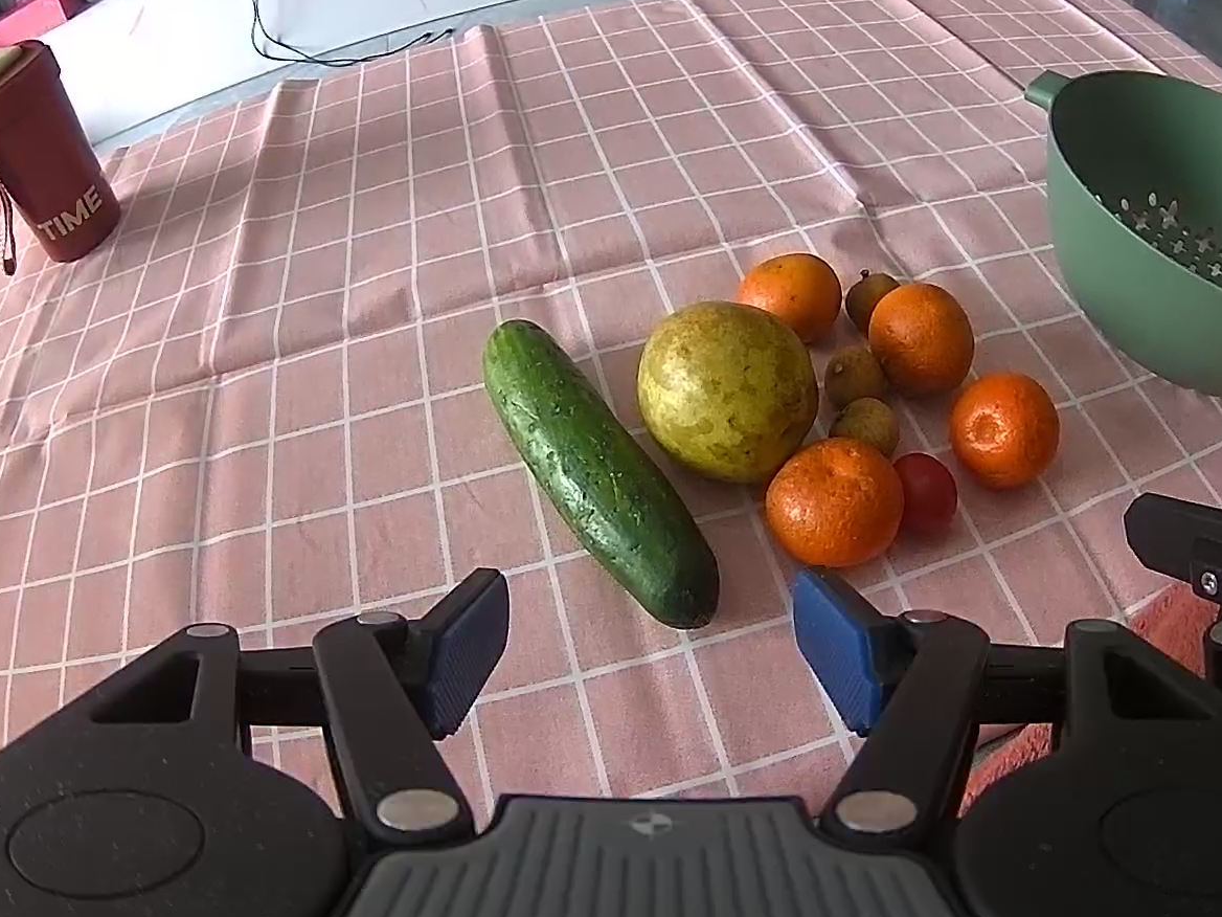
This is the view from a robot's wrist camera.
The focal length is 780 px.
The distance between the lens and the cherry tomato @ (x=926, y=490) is 27 cm.
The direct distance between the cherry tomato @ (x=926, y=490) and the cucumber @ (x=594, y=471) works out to 12 cm.
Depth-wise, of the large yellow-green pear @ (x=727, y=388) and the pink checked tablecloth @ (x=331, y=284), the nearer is the large yellow-green pear.
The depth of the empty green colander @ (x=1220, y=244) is 37 cm.
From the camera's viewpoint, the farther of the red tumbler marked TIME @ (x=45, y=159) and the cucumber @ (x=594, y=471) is the red tumbler marked TIME.
